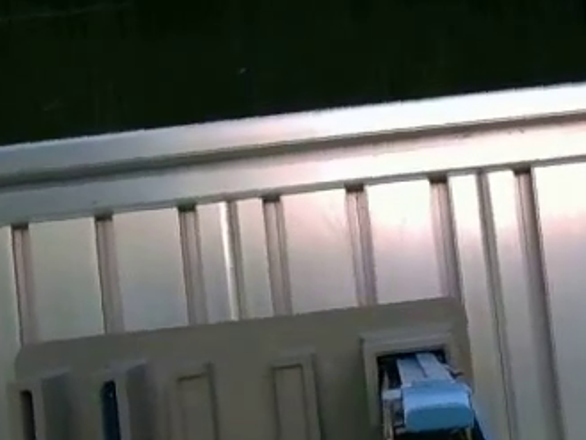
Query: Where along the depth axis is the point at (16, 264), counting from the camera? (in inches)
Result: 13.8 inches.
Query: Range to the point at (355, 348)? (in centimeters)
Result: 31.7 centimeters.
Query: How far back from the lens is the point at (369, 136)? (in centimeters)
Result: 33.3 centimeters.
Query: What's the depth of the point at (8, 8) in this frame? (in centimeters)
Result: 123.9 centimeters.
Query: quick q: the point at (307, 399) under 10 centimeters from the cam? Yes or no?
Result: No.
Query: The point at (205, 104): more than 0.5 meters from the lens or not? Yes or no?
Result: Yes.
